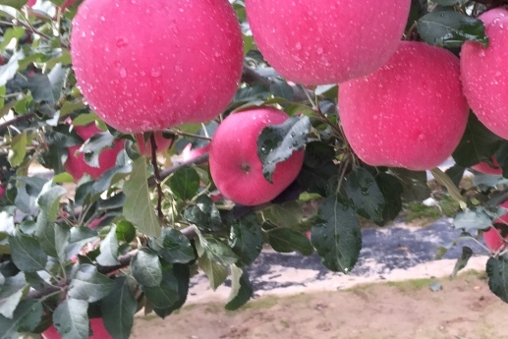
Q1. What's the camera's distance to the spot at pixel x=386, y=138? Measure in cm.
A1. 57.1

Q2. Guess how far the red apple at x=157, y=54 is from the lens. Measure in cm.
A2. 50.2

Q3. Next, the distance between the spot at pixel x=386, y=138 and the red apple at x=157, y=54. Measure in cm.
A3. 15.1

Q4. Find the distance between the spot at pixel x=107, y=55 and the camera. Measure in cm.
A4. 50.7

